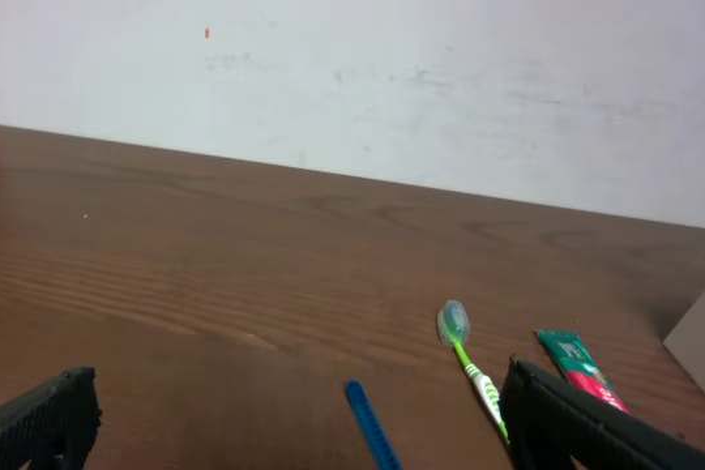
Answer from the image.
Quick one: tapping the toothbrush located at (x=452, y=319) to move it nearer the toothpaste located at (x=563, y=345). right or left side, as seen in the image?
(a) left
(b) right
a
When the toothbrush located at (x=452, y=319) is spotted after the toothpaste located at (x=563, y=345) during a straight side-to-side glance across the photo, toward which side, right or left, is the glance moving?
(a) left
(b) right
a
